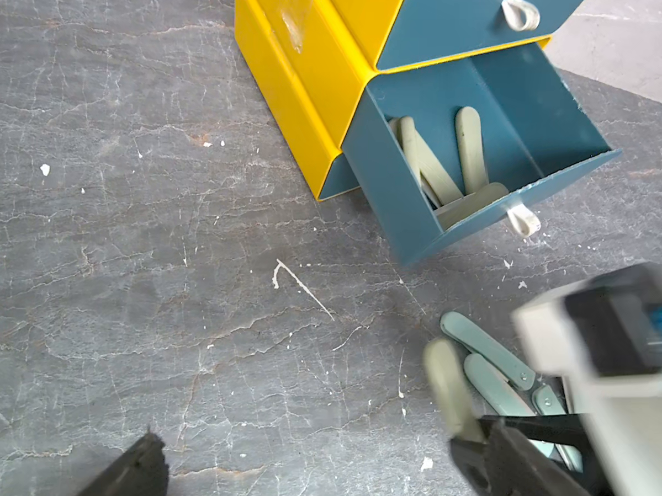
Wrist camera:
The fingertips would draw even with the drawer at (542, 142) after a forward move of 10.7 inches.
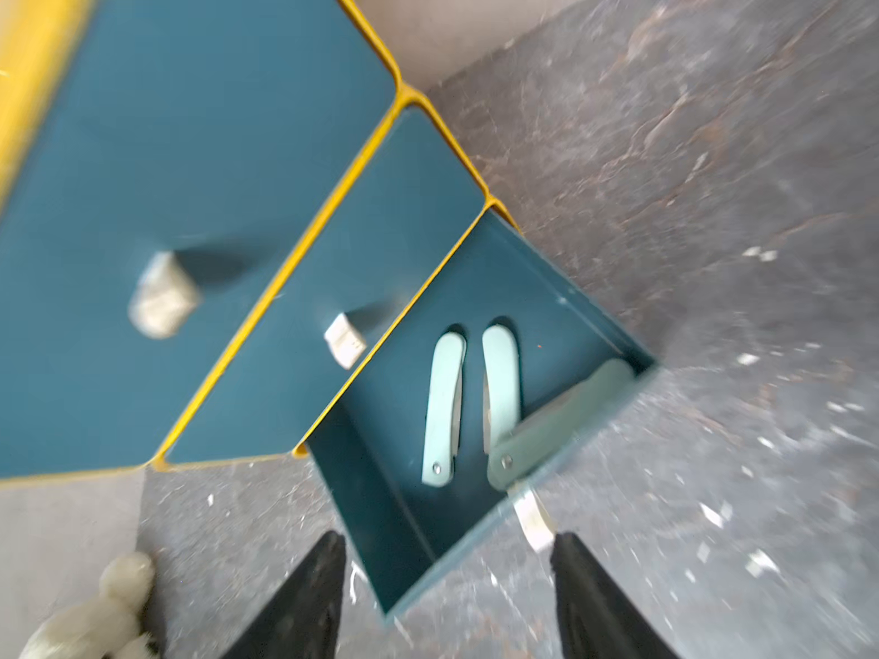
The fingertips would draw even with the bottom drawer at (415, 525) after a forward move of 4.6 inches.
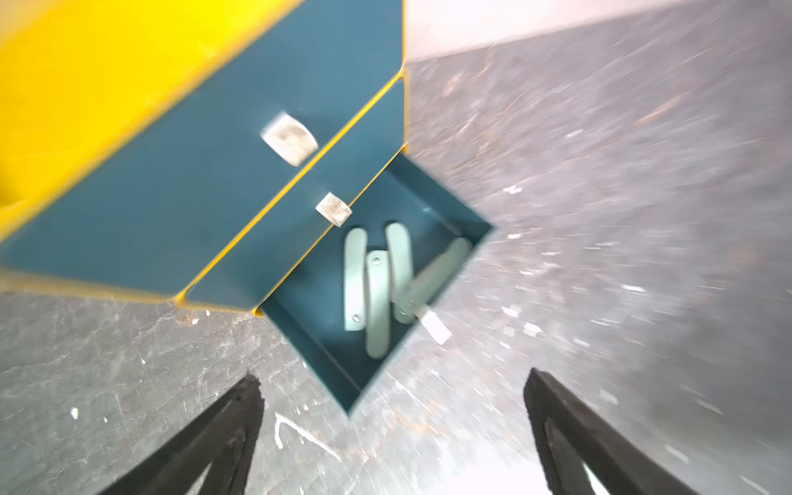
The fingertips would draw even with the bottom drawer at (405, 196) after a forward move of 9.3 inches.
